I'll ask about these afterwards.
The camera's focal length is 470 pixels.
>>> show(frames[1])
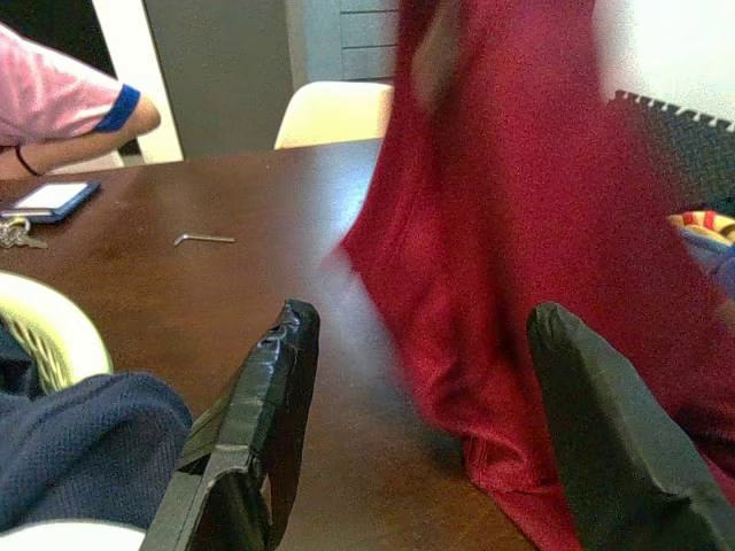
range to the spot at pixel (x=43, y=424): 13.1 centimeters
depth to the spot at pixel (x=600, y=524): 7.0 centimeters
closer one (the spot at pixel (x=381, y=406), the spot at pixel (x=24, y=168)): The spot at pixel (x=381, y=406)
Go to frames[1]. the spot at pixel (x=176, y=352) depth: 31.9 centimeters
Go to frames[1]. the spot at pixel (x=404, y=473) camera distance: 24.7 centimeters
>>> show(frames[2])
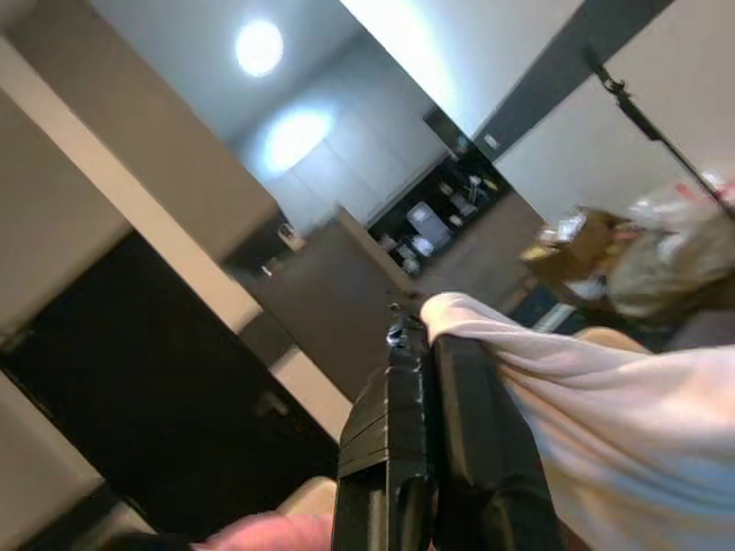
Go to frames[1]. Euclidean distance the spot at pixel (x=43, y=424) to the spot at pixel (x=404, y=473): 17.2 centimeters
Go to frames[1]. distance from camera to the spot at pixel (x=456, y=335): 21.1 centimeters
